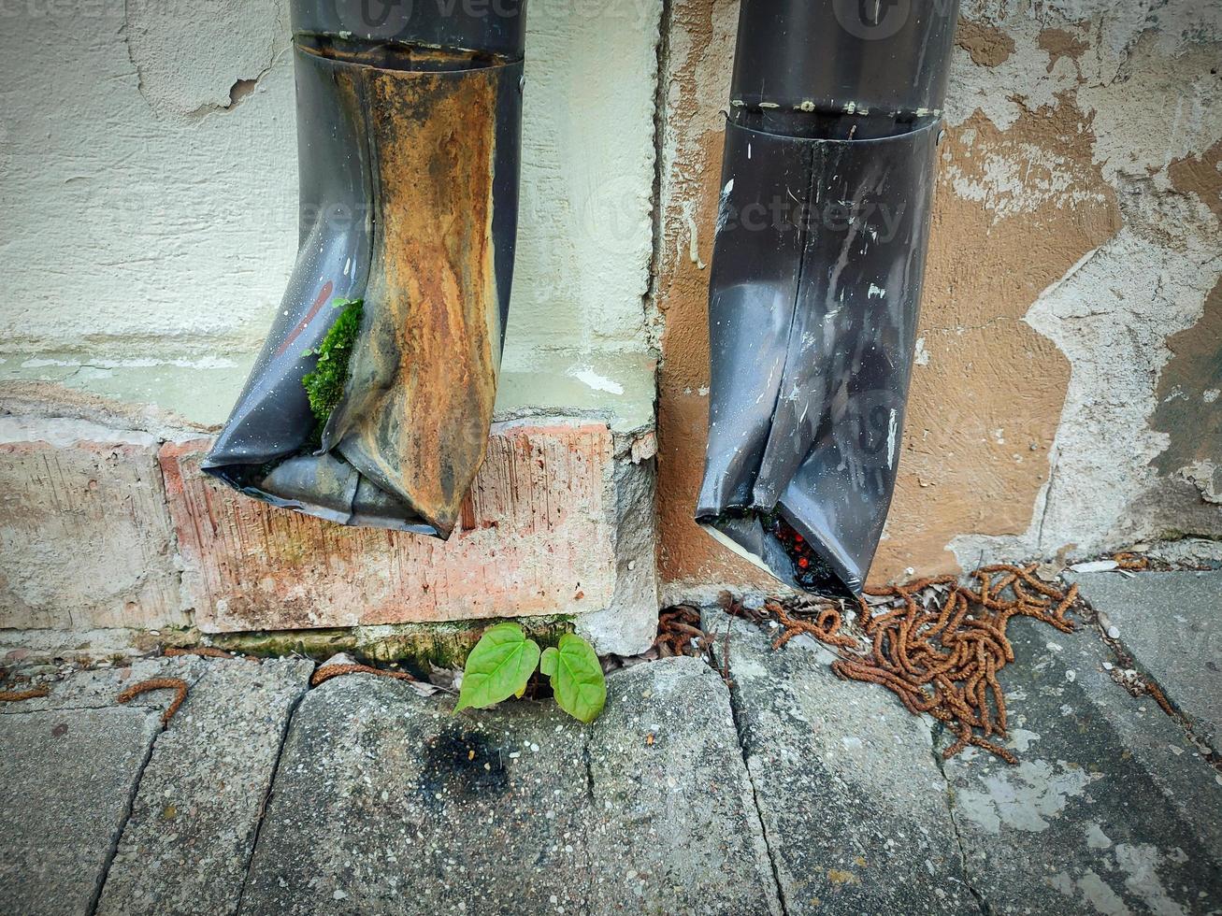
(1) Let me know the depth of the exposed brick at (400, 572). I need it in inches.
Solution: Looks like 28.9 inches.
(2) Going by depth from the camera, is the spot at (560, 279) the nearer one relative to the spot at (375, 271)?
Solution: no
(3) Is the green leaf at (497, 667) out past 50 inches from the camera?
Solution: no
(4) Measure how far the exposed brick at (400, 572) and the green leaf at (497, 667) are from each other. I need it in inches.
Solution: It's about 3.2 inches.
(5) Find the depth of the spot at (71, 483). I need it in inches.
Solution: It's about 27.5 inches away.
(6) What's the depth of the spot at (316, 536) in this frame in inches?
Solution: I'd say 28.2 inches.
(7) Measure the spot at (316, 536) to the spot at (560, 279), straight line. I need it in inches.
Solution: About 7.6 inches, straight-line.
